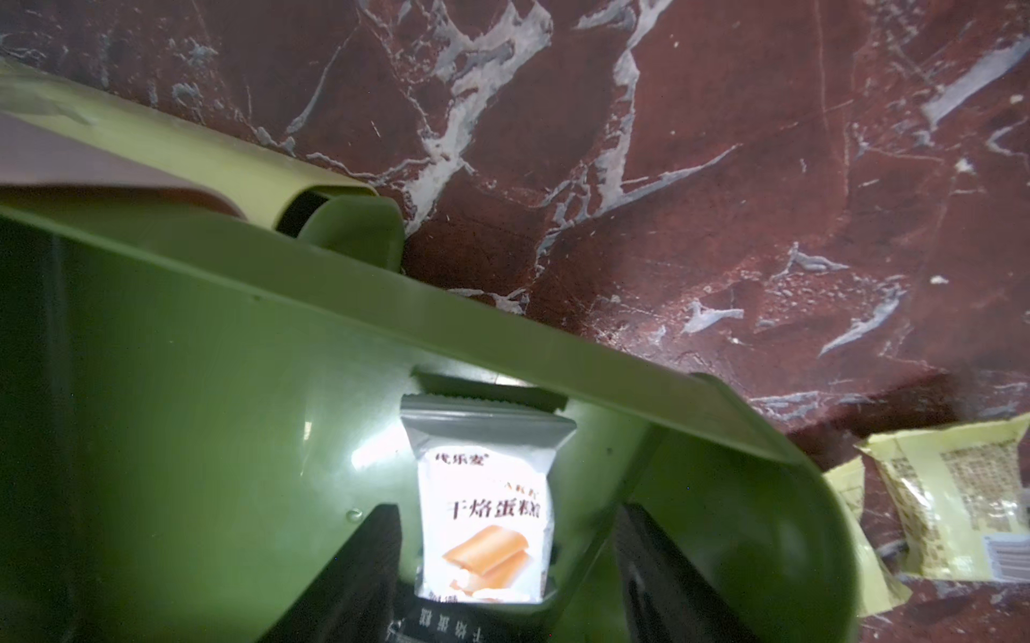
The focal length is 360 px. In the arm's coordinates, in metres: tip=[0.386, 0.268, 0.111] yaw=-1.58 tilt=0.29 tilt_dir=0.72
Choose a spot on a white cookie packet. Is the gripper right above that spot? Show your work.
White cookie packet: at (484, 447)
Going straight down, the gripper lands at: (523, 463)
Error right in the picture: about -0.013 m
Error up in the picture: about 0.004 m
Picture right, in the arm's axes = (cos(yaw), sin(yaw)) = (cos(-1.58), sin(-1.58)) = (-0.009, -1.000)
Picture up, in the arm's axes = (-sin(yaw), cos(yaw)) = (1.000, -0.009)
Move = error right * picture right + error up * picture up = -0.013 * (-0.009, -1.000) + 0.004 * (1.000, -0.009) = (0.004, 0.013) m
Target = tip + move = (0.386, 0.268) + (0.004, 0.013) = (0.390, 0.281) m
Length of the move = sqrt(0.004^2 + 0.013^2) = 0.014 m
Lined up (within 0.02 m)? 0.014 < 0.02, so yes
